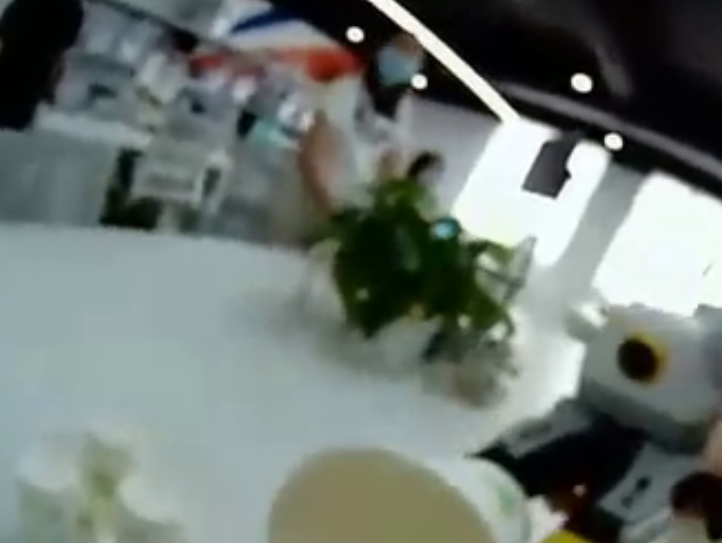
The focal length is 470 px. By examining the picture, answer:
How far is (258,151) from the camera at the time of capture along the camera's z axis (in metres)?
3.321

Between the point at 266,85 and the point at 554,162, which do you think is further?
the point at 266,85

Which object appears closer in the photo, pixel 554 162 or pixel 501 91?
pixel 554 162

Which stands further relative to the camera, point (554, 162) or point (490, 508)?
point (554, 162)

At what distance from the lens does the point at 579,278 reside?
15.266ft

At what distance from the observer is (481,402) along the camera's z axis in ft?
2.618

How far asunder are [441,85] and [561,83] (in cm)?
180.6

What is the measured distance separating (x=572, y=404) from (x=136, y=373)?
49.1 centimetres

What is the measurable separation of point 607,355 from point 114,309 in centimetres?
66.8

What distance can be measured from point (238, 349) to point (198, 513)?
0.345 metres

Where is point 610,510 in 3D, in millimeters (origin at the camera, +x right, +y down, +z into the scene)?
(101, 100, 159)

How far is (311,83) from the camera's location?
16.350 ft

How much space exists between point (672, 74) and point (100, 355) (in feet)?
13.103

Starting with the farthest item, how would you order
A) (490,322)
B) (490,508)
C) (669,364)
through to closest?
(490,322) → (669,364) → (490,508)

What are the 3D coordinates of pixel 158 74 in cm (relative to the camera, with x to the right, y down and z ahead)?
(-184.8, -172.1, 357.8)

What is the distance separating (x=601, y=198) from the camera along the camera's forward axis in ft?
15.339

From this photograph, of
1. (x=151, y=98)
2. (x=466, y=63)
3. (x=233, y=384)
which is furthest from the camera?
(x=466, y=63)

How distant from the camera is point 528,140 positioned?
203.29 inches

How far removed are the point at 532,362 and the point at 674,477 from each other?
1.120m

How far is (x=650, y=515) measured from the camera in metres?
0.151

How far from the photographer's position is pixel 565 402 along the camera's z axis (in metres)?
0.241

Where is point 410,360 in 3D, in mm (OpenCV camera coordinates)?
(89, 159, 838)

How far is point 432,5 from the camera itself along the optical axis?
3991mm
